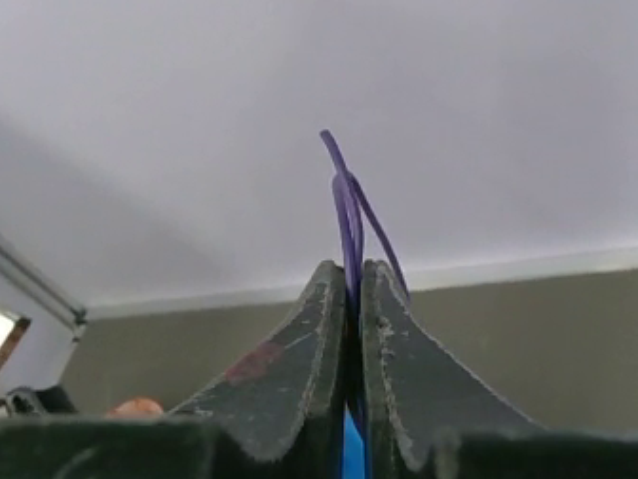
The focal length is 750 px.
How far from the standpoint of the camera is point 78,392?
3.443 feet

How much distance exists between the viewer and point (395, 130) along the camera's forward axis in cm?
72.9

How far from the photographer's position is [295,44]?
2.216 ft

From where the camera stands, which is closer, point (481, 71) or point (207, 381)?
point (481, 71)

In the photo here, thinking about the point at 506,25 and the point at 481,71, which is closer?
the point at 506,25

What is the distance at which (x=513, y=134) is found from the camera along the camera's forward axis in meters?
0.695

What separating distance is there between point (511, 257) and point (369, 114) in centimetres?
24.3

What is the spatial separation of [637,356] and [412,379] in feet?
2.198

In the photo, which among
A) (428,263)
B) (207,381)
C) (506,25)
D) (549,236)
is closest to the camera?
(506,25)

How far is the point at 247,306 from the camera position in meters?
0.993

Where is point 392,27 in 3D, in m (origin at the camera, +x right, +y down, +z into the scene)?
(0.064, -0.184, 0.633)

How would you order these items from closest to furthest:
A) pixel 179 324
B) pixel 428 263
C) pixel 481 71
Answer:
pixel 481 71 < pixel 428 263 < pixel 179 324

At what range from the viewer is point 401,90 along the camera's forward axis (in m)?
0.687

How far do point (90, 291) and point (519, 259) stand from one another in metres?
0.648

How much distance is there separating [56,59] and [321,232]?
1.136ft

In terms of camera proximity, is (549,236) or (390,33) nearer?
(390,33)

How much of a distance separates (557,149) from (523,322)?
0.618 feet

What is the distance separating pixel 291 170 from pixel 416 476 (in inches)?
30.66

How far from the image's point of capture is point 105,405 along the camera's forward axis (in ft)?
3.295

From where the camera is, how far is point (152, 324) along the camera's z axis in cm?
106.5

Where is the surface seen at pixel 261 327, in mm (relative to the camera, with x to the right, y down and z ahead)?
(-71, 109, 955)

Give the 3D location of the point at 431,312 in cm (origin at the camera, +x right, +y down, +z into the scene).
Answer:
(12.7, 8.1, 83.6)

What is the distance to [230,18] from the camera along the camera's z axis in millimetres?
670
